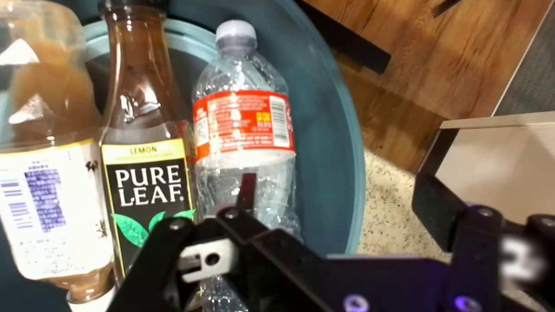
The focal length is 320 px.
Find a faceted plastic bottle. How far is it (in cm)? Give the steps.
Location: (243, 126)
Edges: (195, 132), (291, 127)
Apparent size = √((291 - 195)² + (132 - 127)²) = 96 px
True size ≈ 5.9 cm
Distance = focal length · true size / apparent size = 320 · 5.9 / 96 = 19.7 cm
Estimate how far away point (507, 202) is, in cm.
85.2
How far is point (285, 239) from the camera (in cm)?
9.5
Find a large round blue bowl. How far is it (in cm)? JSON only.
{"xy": [293, 48], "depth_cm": 20.6}
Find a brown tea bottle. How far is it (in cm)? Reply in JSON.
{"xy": [147, 147], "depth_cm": 19.9}
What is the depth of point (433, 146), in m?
1.24
